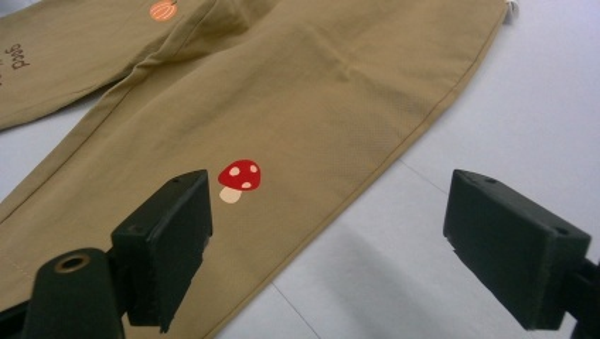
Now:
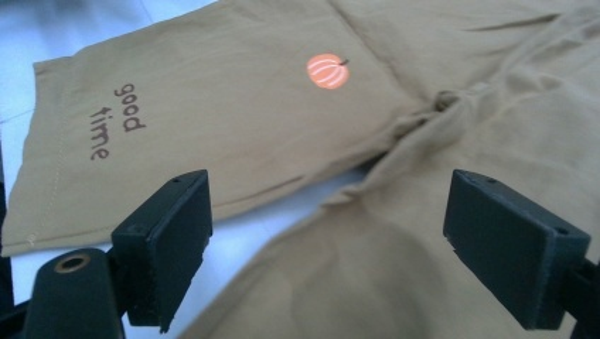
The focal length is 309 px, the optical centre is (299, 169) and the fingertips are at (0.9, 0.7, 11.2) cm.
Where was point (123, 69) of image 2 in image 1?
[11, 37]
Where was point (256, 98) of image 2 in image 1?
[113, 35]
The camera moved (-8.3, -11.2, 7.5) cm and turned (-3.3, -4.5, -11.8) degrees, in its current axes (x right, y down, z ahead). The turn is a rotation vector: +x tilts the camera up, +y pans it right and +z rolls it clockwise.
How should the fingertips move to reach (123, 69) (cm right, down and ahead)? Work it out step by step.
Same point in image 1: (11, 37)
Lens distortion: small
Corrected for the turn = (11, 37) rotated by (3.3, 4.5, 11.8) degrees = (78, -28)
Disparity in y = -28 - 69 = -97 px
Pixels from centre = -28 - 169 = -197 px
Depth = (focal length * move down - pixels from centre * move ahead) / disparity = (309 * (-11.2) - (-197) * 7.5) / (-97) = (-3460.8 - (-1477.5)) / (-97) = -1983.3 / (-97) = 20.4 cm
Right of the camera = (x - centre x) * depth / focal length = (123 - 299) * 20.4 / 309 = -11.6 cm
Down from the camera = (y - centre y) * depth / focal length = (69 - 169) * 20.4 / 309 = -6.6 cm
Offset = (right, down, depth) - fingertips = (-11.6, -6.6, 20.4) - (0.9, 0.7, 11.2) = (-12.5, -7.3, 9.2) cm
Between the fingers? no
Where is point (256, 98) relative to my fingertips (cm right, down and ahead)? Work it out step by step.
Same point in image 1: (113, 35)
Lens distortion: small
Corrected for the turn = (113, 35) rotated by (3.3, 4.5, 11.8) degrees = (172, -14)
Disparity in y = -14 - 98 = -112 px
Pixels from centre = -14 - 169 = -183 px
Depth = (focal length * move down - pixels from centre * move ahead) / disparity = (309 * (-11.2) - (-183) * 7.5) / (-112) = (-3460.8 - (-1372.5)) / (-112) = -2088.3 / (-112) = 18.6 cm
Right of the camera = (x - centre x) * depth / focal length = (256 - 299) * 18.6 / 309 = -2.6 cm
Down from the camera = (y - centre y) * depth / focal length = (98 - 169) * 18.6 / 309 = -4.3 cm
Offset = (right, down, depth) - fingertips = (-2.6, -4.3, 18.6) - (0.9, 0.7, 11.2) = (-3.5, -5.0, 7.4) cm
Between the fingers? no
